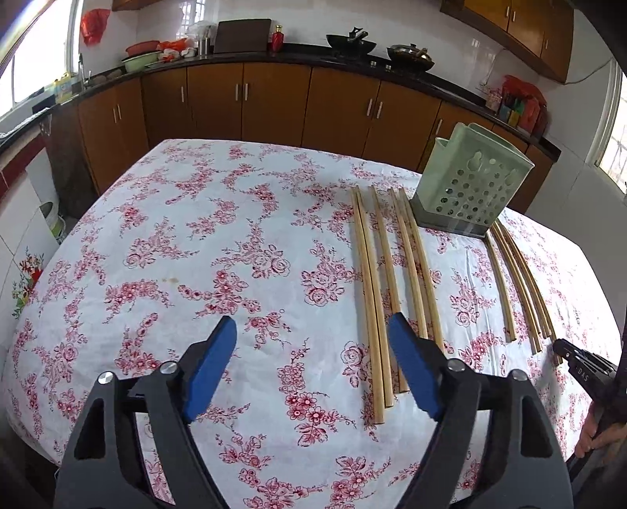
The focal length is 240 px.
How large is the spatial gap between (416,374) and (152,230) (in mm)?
257

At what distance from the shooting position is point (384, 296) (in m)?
0.206

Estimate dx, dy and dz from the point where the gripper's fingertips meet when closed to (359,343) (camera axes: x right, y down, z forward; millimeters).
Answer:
(35, 33, 42)

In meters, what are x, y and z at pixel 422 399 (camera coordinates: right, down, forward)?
(0.039, 0.051, 0.068)

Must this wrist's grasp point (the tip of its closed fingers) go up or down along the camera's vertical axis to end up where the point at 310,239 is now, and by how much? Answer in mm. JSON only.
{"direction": "up", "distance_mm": 49}

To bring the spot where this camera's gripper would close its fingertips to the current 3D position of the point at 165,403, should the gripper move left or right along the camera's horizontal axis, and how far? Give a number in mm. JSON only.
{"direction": "left", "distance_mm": 44}

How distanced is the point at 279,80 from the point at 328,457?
1.432 meters

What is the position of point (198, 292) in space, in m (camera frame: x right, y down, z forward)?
(-0.092, 0.030, 0.180)

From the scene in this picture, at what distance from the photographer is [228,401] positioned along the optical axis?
0.424ft

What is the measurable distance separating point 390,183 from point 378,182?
0.79 inches

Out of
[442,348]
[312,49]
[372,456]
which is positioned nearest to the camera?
[372,456]

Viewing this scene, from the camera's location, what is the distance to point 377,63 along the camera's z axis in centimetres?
107.6

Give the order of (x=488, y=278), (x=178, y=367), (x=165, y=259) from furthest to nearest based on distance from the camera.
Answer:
(x=488, y=278) > (x=165, y=259) > (x=178, y=367)

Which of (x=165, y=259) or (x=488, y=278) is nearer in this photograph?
(x=165, y=259)

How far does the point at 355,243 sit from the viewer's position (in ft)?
0.801

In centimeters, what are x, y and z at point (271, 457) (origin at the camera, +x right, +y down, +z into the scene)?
(-2.5, 12.5, 10.9)

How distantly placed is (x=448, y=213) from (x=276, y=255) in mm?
217

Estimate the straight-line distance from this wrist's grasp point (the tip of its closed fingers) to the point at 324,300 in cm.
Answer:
6.5

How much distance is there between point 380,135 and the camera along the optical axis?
1254 millimetres

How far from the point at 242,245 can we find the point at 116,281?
130mm

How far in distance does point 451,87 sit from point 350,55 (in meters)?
0.890

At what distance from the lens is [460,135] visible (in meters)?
0.189

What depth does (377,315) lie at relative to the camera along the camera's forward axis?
18.8 cm

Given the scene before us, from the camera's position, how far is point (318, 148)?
1362 mm

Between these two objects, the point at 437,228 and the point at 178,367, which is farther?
the point at 437,228

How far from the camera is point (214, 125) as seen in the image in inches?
49.24
